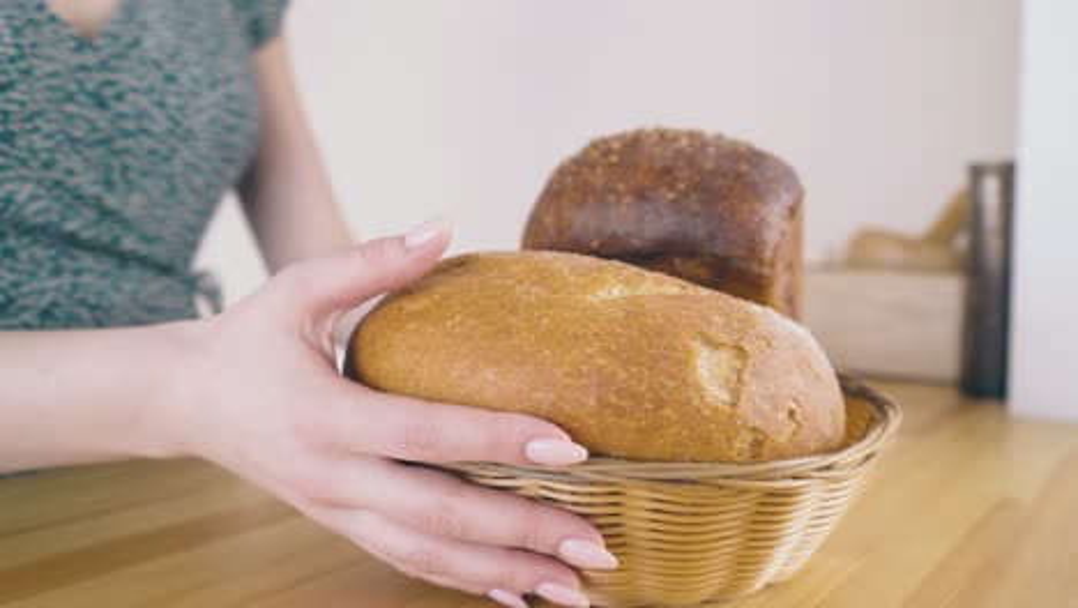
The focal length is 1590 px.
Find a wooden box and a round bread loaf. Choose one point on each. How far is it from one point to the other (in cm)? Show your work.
Wooden box: at (887, 321), depth ≈ 122.6 cm
Round bread loaf: at (604, 358), depth ≈ 54.4 cm
Difference across the image ≈ 24.7 cm
Depth difference = 122.6 - 54.4 = 68.2 cm
Distance = √(difference across the image² + depth difference²) = √(24.7² + 68.2²) = 72.5 cm
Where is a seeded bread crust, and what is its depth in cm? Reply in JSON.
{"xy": [680, 213], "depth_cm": 74.0}
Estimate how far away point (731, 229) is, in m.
0.741
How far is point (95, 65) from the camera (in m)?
0.830
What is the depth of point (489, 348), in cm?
54.9
